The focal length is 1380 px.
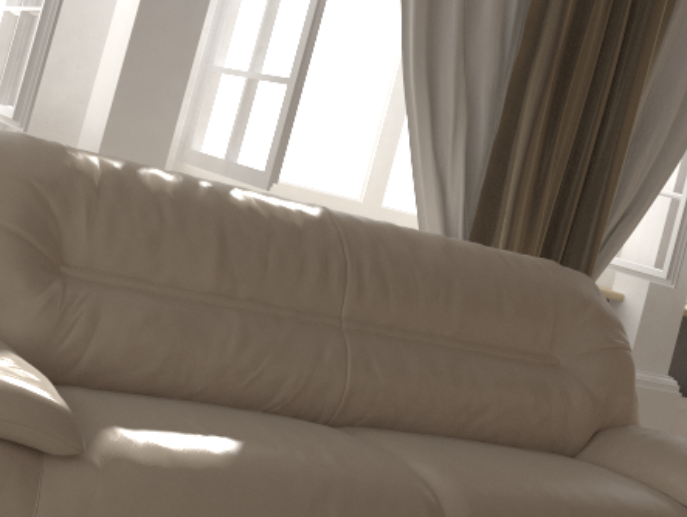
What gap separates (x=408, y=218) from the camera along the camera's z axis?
5.04 metres

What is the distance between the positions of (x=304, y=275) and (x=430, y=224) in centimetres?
109

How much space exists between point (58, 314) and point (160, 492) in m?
0.55

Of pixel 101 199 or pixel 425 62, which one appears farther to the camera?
pixel 425 62

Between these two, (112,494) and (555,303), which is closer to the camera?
(112,494)

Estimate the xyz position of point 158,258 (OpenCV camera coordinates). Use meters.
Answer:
(-0.38, 0.00, 2.93)

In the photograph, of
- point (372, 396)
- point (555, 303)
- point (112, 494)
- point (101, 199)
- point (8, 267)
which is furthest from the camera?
point (555, 303)

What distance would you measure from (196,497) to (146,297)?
62 cm

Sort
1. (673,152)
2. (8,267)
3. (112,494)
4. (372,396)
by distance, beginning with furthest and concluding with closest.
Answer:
(673,152)
(372,396)
(8,267)
(112,494)

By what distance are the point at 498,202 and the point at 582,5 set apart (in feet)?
2.17

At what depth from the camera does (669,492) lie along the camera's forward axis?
10.3 ft

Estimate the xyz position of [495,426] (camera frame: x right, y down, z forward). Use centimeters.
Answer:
(36, 40, 327)

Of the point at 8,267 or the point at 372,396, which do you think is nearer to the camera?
the point at 8,267

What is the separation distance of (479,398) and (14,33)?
1.72m

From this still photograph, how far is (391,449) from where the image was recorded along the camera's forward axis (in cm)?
289

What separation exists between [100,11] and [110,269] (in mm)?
1627

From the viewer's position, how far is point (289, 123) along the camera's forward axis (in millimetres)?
4013

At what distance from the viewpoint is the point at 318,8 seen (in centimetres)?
398

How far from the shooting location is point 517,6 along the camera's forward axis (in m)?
4.10

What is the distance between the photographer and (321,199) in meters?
4.87

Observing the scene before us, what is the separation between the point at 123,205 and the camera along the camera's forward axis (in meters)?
2.93

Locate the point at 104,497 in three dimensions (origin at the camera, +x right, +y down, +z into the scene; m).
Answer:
(-0.38, 0.38, 2.30)

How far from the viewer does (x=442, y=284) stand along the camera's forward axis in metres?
3.29
